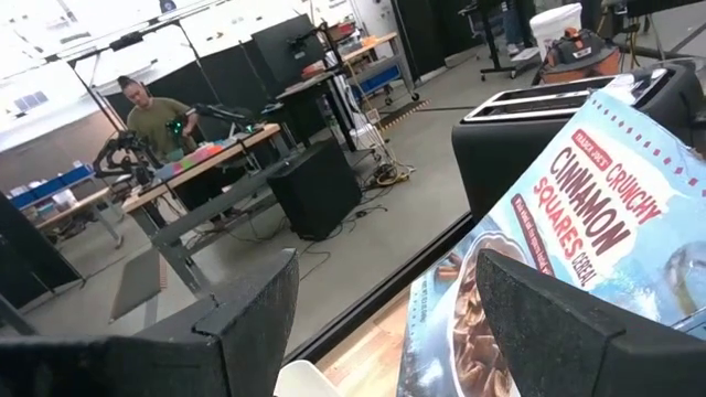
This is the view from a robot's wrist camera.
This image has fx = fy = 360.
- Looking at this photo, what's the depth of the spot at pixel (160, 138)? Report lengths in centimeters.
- Roughly 289.2 centimeters.
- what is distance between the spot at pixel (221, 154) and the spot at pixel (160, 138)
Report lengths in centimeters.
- Approximately 77.5 centimeters.
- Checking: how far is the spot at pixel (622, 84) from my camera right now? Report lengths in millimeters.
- Depth: 356 millimeters.
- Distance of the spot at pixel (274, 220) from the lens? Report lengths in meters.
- Roughly 3.200 meters.
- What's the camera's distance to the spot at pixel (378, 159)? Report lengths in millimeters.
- Looks like 3334 millimeters.
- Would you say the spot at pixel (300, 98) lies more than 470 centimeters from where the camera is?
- No
